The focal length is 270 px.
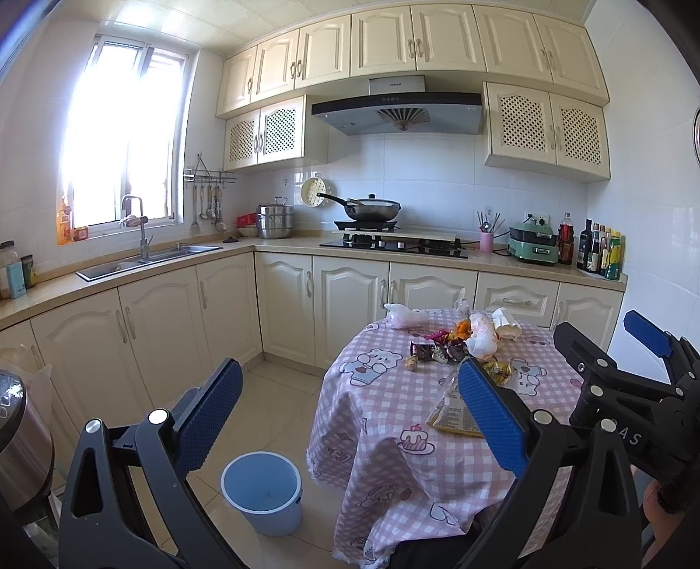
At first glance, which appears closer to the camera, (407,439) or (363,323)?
(407,439)

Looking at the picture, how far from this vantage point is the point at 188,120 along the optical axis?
139.9 cm

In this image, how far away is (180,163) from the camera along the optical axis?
147.3 cm

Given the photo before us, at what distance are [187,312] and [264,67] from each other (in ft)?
5.45

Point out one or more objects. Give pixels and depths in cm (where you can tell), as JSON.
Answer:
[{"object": "wok", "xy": [372, 210], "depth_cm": 143.7}, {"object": "gold bag", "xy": [453, 414], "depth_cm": 32.8}, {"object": "steel appliance", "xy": [20, 442]}, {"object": "sink", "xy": [145, 263]}, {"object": "blue bucket", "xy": [263, 490], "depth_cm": 72.7}]

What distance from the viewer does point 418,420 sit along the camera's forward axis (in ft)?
1.11

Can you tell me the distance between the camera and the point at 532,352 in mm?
498

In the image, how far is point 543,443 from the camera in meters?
0.06

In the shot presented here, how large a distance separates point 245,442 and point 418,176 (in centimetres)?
179.3

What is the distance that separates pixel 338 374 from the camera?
48.6 centimetres

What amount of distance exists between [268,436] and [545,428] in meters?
1.30

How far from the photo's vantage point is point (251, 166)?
1.78 metres

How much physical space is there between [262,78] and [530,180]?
6.212 ft

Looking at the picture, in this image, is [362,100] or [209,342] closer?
[362,100]

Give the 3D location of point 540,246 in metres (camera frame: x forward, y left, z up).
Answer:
(1.041, -0.904, 0.184)

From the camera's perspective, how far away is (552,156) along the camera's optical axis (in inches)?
39.40

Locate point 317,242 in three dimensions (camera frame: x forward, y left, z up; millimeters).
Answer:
(1573, 187, 251)

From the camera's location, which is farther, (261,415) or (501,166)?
(501,166)
